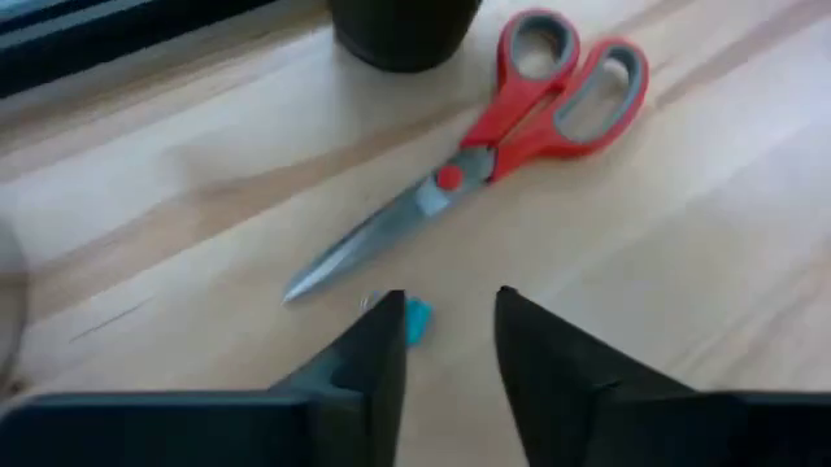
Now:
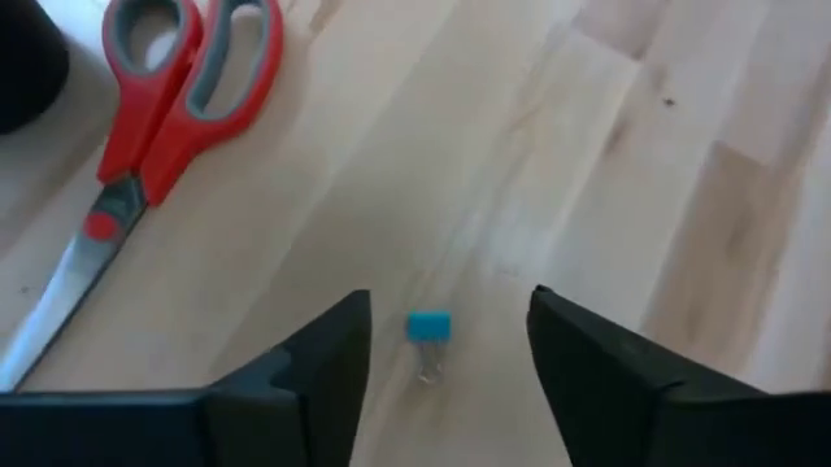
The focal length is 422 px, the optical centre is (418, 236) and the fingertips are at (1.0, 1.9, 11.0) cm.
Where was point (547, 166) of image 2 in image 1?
out of view
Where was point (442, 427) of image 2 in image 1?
out of view
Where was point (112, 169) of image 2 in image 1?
[478, 137]
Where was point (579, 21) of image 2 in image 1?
out of view
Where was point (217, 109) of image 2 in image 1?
[570, 130]
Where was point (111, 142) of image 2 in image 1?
[484, 116]
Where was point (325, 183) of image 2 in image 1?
[643, 224]
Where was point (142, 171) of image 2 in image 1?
[496, 150]
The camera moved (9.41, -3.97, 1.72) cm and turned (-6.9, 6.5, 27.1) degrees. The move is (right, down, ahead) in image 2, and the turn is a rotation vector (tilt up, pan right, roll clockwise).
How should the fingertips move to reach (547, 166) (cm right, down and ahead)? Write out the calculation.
Match in image 1: out of view, so can't triangulate
Depth by eye ≈ 17.9 cm
Right of the camera = (x - centre x) * depth / focal length = (547 - 418) * 17.9 / 422 = 5.5 cm
Down from the camera = (y - centre y) * depth / focal length = (166 - 236) * 17.9 / 422 = -3.0 cm
From the fingertips = (right, down, depth) - fingertips = (5.5, -3.0, 17.9) - (1.0, 1.9, 11.0) = (4.5, -4.9, 6.9) cm
Between the fingers? no
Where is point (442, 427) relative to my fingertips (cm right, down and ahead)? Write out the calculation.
Match in image 1: out of view, so can't triangulate
Depth by eye ≈ 15.1 cm
Right of the camera = (x - centre x) * depth / focal length = (442 - 418) * 15.1 / 422 = 0.9 cm
Down from the camera = (y - centre y) * depth / focal length = (427 - 236) * 15.1 / 422 = 6.8 cm
From the fingertips = (right, down, depth) - fingertips = (0.9, 6.8, 15.1) - (1.0, 1.9, 11.0) = (-0.1, 4.9, 4.1) cm
Between the fingers? no
